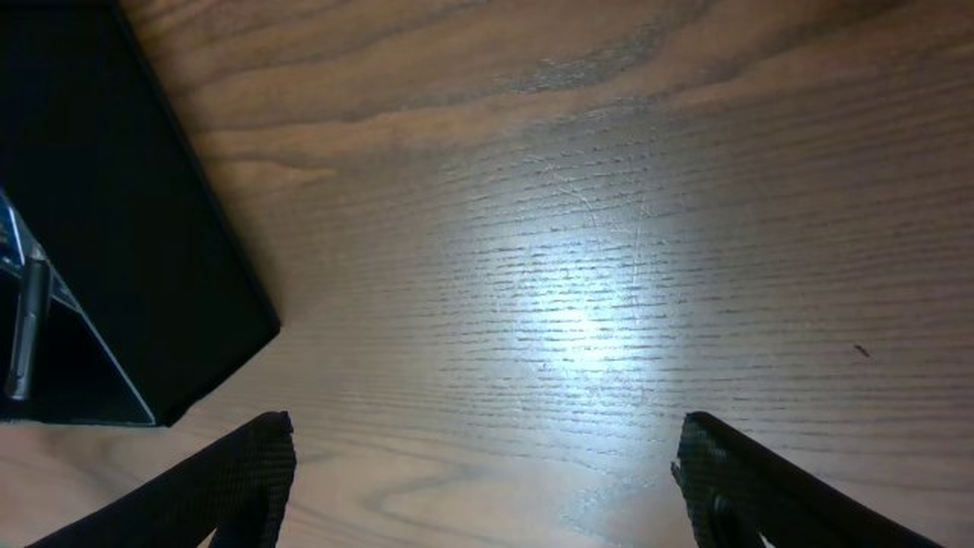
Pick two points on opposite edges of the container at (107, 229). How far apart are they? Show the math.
Physical size ~ 17.4 cm
Opposite edges: (140, 52), (140, 425)
Apparent size = 425 - 52 = 373 px
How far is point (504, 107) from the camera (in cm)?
18.5
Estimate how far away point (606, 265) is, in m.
0.199
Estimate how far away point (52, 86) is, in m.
0.199
